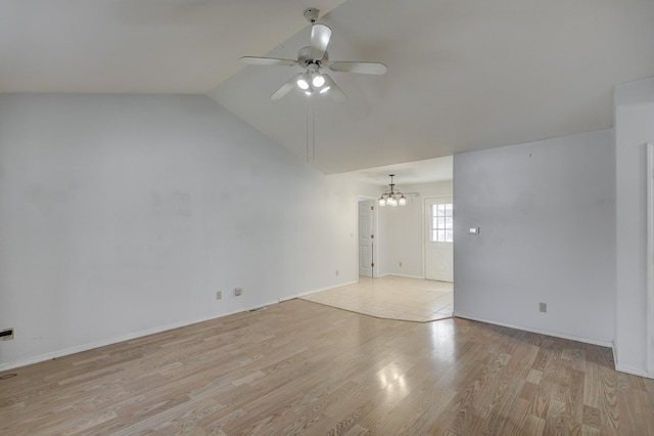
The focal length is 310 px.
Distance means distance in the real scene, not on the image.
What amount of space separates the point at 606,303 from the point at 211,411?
3991mm

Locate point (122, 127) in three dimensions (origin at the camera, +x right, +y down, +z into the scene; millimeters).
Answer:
(-2377, -1049, 3562)

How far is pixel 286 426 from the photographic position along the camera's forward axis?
2055mm

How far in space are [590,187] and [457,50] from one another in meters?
2.24

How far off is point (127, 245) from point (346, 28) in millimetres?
3308

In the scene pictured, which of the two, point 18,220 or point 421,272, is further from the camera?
point 421,272

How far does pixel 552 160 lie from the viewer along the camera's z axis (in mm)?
3590

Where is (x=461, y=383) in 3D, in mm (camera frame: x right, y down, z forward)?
(1122, 1378, 2564)

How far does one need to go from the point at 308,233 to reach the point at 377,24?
153 inches

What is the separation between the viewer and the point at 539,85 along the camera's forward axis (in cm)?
278

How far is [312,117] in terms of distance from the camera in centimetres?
413

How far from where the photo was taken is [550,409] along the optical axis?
7.21 feet

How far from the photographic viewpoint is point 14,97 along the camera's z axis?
9.71ft

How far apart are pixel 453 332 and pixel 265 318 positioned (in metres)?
2.49

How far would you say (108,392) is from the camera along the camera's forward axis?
2508 millimetres

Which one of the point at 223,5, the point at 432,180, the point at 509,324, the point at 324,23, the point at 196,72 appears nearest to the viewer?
the point at 223,5

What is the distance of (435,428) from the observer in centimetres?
201

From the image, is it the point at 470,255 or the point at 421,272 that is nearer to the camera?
the point at 470,255

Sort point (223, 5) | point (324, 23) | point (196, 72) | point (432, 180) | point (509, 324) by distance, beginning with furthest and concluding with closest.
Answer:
point (432, 180) > point (509, 324) > point (196, 72) > point (324, 23) > point (223, 5)

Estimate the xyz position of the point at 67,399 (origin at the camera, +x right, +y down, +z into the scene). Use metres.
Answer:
(-2.04, 1.43, 2.41)

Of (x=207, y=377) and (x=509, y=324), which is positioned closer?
(x=207, y=377)

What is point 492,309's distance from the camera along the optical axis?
4047 mm

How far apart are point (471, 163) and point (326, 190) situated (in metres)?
2.80
